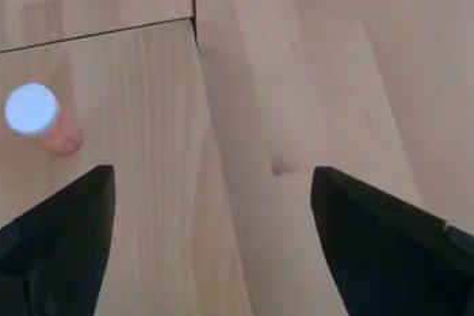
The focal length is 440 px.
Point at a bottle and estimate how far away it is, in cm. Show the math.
Location: (37, 120)
Opposite edges: (34, 138), (57, 99)
Size in the image = √((57 − 34)² + (138 − 99)²) = 45 px
Actual size ≈ 2.2 cm
Depth = focal length × actual size / size in the image = 440 × 2.2 / 45 = 21.5 cm
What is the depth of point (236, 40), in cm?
34.4
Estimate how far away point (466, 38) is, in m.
0.332
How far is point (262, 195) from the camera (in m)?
0.306
